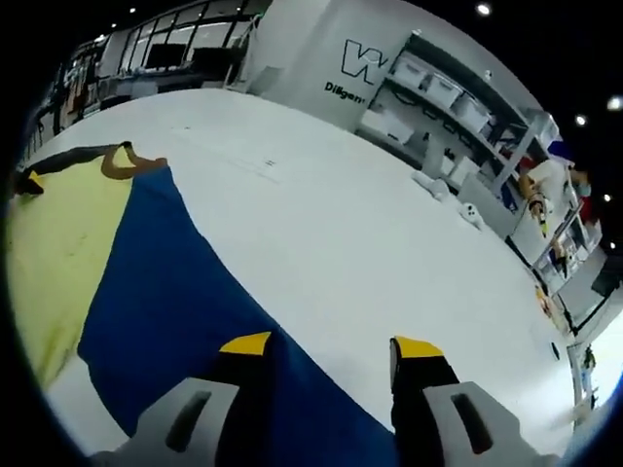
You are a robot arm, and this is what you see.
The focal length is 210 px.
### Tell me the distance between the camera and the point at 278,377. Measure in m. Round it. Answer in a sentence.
I'd estimate 0.10 m.

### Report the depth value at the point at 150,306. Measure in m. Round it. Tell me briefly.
0.09 m or so.

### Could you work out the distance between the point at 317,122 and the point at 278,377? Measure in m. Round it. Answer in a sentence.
It comes to 0.77 m.

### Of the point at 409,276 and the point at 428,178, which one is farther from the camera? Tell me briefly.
The point at 428,178.

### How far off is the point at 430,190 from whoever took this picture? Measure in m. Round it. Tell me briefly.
0.57 m, roughly.

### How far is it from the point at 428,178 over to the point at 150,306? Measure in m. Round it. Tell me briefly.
Roughly 0.73 m.

